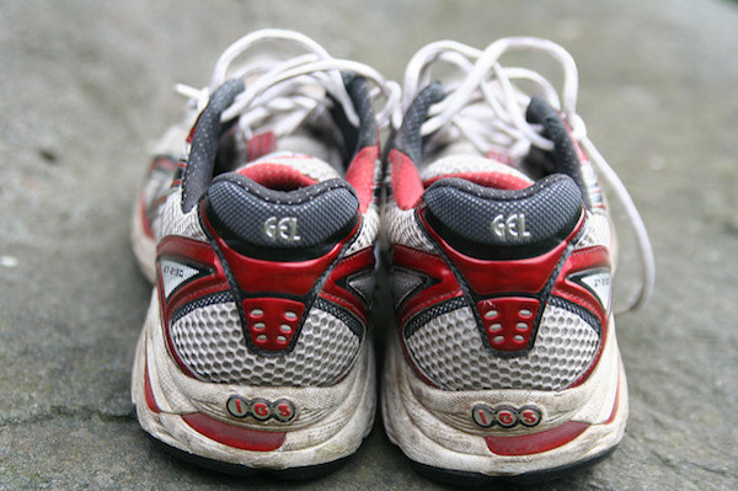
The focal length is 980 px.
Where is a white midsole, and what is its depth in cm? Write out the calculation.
Position in the image: (304, 435)
Opposite edges: (132, 390), (370, 427)
Size in the image = √((370 - 132)² + (427 - 390)²) = 241 px
Actual size ≈ 8.4 cm
Depth = focal length × actual size / size in the image = 980 × 8.4 / 241 = 34.2 cm
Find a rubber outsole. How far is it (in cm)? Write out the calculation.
Position in the image: (250, 470)
Opposite edges: (149, 438), (336, 470)
Size in the image = √((336 - 149)² + (470 - 438)²) = 190 px
Actual size ≈ 6.5 cm
Depth = focal length × actual size / size in the image = 980 × 6.5 / 190 = 33.5 cm
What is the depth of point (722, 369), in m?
0.422
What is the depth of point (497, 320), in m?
0.323
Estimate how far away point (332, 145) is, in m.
0.437
